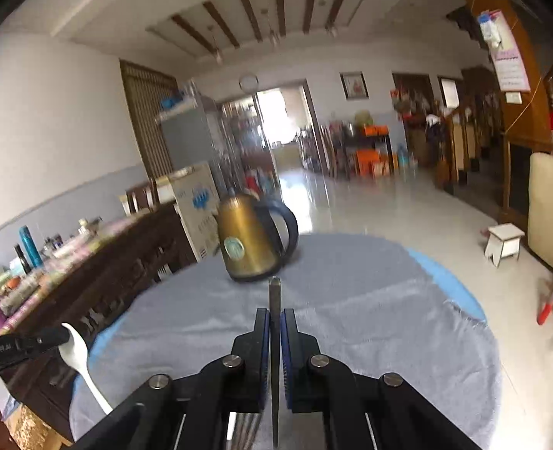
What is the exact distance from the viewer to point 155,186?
1347 mm

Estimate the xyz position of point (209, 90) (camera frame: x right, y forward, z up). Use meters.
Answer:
(-1.307, 4.085, 2.740)

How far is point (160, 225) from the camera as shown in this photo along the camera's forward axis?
0.89 m

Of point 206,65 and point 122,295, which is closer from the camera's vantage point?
point 122,295

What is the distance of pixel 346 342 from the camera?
0.34 meters

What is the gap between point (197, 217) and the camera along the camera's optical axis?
6.815 feet

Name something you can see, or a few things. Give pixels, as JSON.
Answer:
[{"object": "white spoon", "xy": [75, 350]}]

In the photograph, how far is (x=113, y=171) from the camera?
71.05 inches

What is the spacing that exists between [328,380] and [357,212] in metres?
2.57

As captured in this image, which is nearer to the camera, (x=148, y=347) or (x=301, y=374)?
(x=301, y=374)

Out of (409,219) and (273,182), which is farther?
(273,182)

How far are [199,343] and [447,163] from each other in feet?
10.79

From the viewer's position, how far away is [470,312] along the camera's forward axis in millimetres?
294

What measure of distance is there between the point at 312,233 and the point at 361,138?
3.56 meters

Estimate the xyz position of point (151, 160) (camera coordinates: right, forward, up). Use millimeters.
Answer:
(-1468, 2456, 802)

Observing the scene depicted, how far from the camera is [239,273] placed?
573 millimetres

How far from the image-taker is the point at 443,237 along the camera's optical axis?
1609 millimetres

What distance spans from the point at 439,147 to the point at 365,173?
5.309ft
